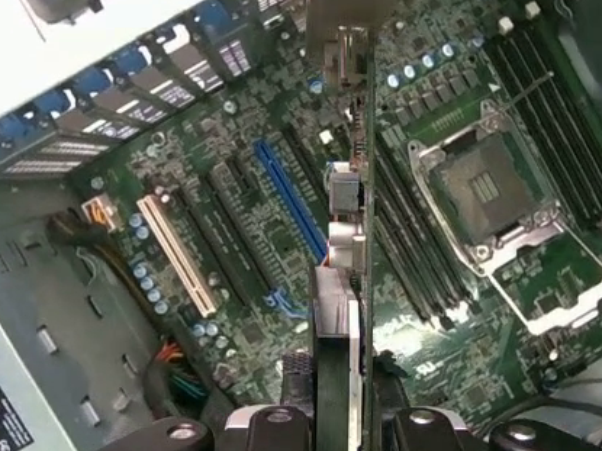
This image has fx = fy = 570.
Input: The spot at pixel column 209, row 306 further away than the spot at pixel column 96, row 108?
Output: yep
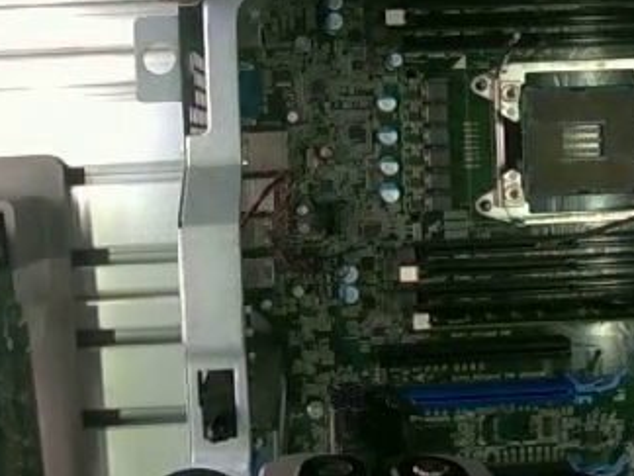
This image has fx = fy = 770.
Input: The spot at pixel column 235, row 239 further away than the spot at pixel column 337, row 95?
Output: nope
